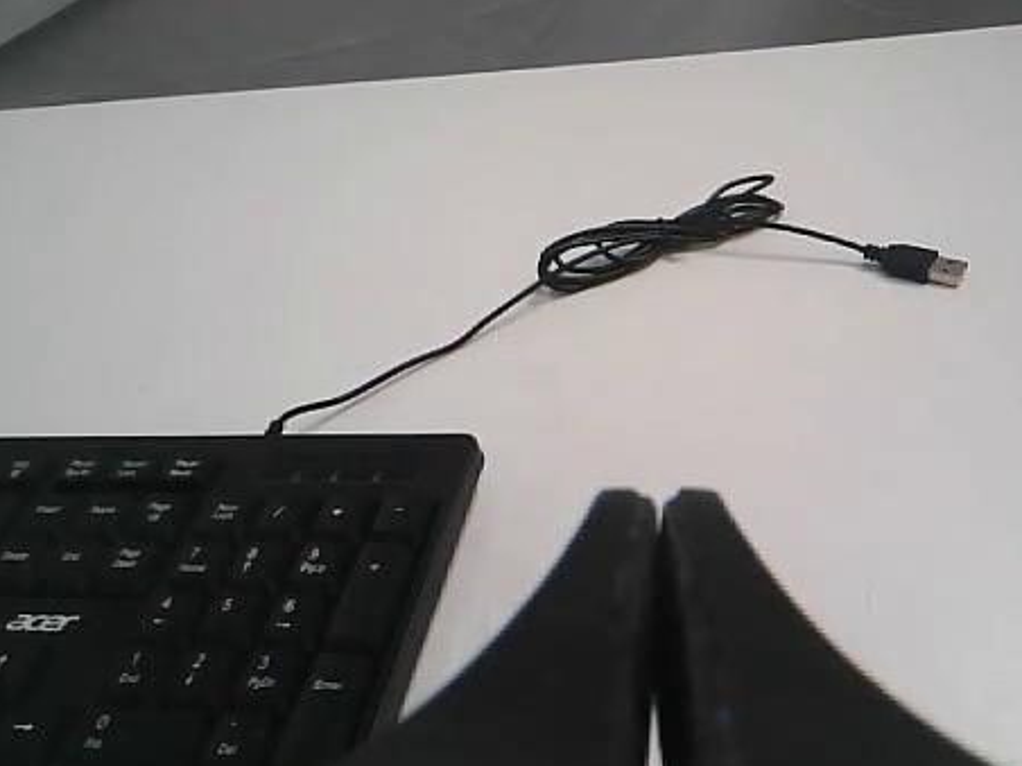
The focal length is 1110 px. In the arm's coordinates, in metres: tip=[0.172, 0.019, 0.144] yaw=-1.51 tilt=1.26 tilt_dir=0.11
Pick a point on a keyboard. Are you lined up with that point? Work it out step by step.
Keyboard: at (172, 608)
Going straight down, the gripper lands: below the picture
Offset right in the picture ≈ -0.157 m
Offset up in the picture ≈ 0.129 m
Picture right, in the arm's axes = (cos(yaw), sin(yaw)) = (cos(-1.51), sin(-1.51)) = (0.061, -0.998)
Picture up, in the arm's axes = (-sin(yaw), cos(yaw)) = (0.998, 0.061)
Move = offset right · picture right + offset up · picture up = -0.157 · (0.061, -0.998) + 0.129 · (0.998, 0.061) = (0.119, 0.165) m
New position = tip + move = (0.172, 0.019) + (0.119, 0.165) = (0.291, 0.184) m
Distance to move = √(0.119² + 0.165²) = 0.203 m
Lined up (within 0.02 m)? 0.203 ≥ 0.02, so no
